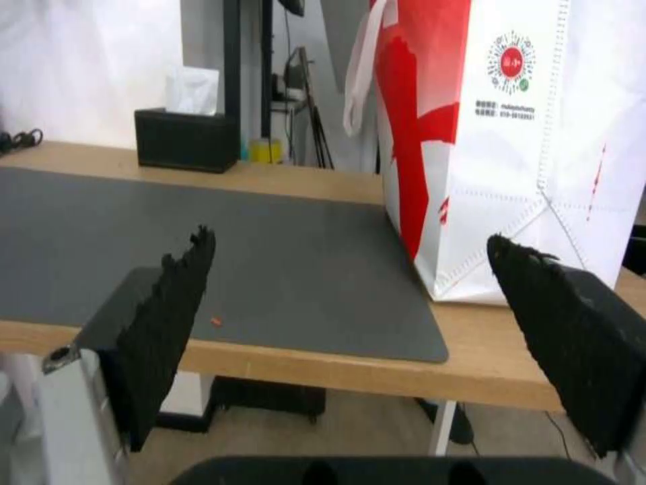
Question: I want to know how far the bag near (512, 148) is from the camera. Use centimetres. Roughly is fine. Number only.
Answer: 32

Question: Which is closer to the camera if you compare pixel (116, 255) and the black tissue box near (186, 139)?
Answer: pixel (116, 255)

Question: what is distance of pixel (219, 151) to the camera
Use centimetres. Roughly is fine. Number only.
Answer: 74

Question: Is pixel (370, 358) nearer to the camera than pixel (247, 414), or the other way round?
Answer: pixel (370, 358)

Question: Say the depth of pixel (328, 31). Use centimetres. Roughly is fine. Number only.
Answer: 194

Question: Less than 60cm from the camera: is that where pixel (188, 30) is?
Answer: nope

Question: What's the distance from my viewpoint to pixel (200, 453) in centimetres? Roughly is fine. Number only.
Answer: 117

